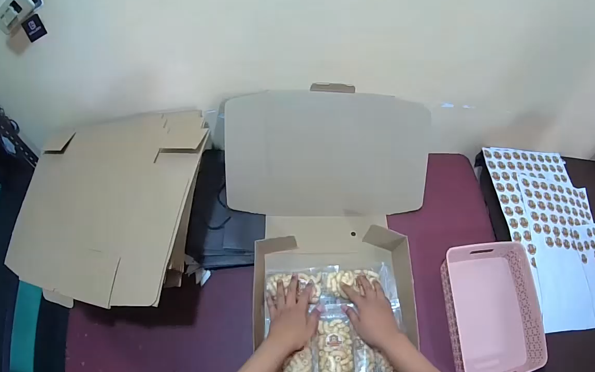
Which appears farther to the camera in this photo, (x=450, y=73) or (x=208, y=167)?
(x=208, y=167)

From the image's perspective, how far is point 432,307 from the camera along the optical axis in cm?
67.4

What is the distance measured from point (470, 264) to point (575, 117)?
2.144ft

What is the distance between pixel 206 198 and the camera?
2.653ft

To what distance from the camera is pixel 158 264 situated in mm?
493

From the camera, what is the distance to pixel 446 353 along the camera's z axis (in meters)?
0.60

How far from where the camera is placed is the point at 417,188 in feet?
2.52

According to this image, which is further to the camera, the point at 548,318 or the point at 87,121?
the point at 87,121

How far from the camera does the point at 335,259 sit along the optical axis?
0.74 m

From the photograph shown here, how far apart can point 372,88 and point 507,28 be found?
44.7 centimetres

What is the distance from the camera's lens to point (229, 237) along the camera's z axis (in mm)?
734

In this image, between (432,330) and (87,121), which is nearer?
(432,330)

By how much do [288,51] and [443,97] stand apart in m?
0.40

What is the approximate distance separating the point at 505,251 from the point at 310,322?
1.720 feet

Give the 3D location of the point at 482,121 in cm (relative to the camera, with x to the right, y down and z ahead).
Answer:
(48.1, -18.6, 72.7)

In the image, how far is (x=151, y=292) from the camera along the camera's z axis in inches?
18.31

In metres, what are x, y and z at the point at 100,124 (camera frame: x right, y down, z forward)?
(-0.520, -0.177, 0.711)

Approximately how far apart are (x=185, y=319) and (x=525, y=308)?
83.5cm

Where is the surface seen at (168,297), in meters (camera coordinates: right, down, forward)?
(-0.319, 0.260, 0.693)

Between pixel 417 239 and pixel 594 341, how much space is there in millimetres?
628

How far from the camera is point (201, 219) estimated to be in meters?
0.78
